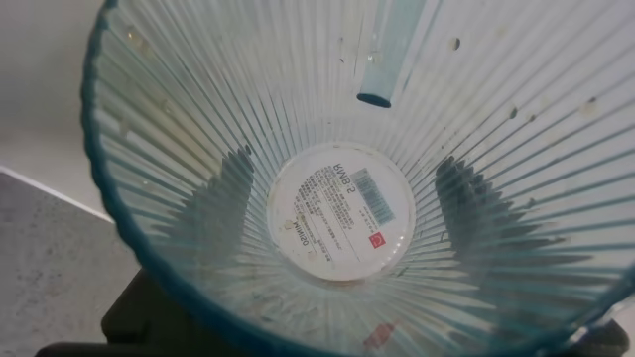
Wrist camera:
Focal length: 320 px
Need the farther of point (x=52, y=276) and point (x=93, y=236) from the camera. point (x=93, y=236)
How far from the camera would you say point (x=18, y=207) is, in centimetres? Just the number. 27.3
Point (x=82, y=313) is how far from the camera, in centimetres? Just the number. 30.7
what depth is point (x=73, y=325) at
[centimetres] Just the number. 29.6
